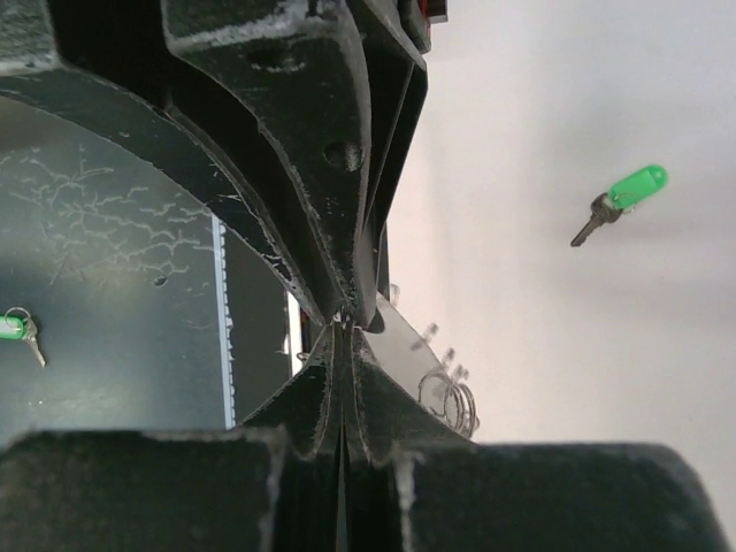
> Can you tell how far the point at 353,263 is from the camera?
It's 12.9 cm away.
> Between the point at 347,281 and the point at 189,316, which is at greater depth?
Looks like the point at 189,316.
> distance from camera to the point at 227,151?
It's 9.3 cm away.
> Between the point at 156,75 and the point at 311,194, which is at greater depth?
Probably the point at 311,194.
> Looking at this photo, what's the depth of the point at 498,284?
It's about 44.3 cm away.
